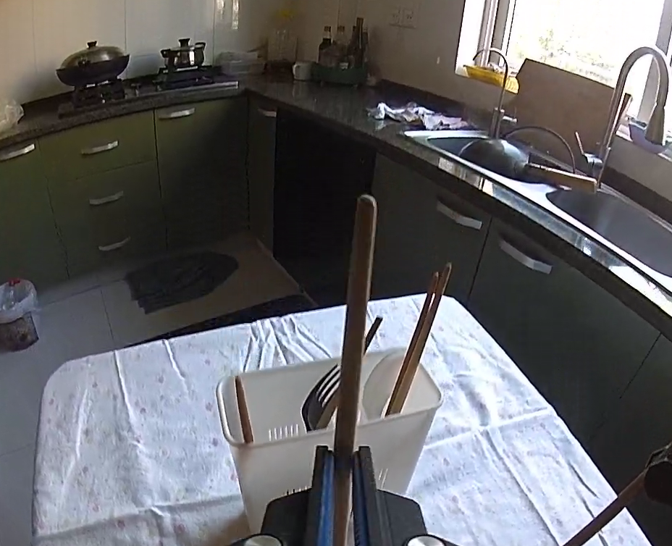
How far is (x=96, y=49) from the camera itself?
4.873ft

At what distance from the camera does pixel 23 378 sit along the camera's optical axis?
1.337 metres

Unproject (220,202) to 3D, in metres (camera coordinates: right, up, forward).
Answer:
(-0.518, 0.331, 1.968)

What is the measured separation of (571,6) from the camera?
116.1cm

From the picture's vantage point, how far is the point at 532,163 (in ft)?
3.372

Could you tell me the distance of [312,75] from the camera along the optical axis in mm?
1913

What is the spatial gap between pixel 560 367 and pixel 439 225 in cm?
41.8

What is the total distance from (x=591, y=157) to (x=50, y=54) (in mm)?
2201

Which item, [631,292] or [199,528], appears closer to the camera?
[199,528]

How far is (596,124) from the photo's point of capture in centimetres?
105.9

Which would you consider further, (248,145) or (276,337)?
(248,145)

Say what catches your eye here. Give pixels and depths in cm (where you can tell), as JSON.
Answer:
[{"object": "chopstick", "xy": [355, 327]}, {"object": "white caddy", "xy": [330, 429]}, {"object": "cabinets", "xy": [113, 182], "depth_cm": 163.5}, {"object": "white cloth", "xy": [127, 429], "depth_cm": 41.8}]

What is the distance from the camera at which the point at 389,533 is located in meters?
0.079

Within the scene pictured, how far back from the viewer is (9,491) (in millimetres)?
952

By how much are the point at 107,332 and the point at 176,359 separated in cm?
128.4

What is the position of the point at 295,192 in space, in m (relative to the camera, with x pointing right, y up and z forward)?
(-0.144, 0.296, 1.603)

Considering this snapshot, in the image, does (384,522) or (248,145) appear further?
(248,145)

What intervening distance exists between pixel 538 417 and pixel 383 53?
1767mm
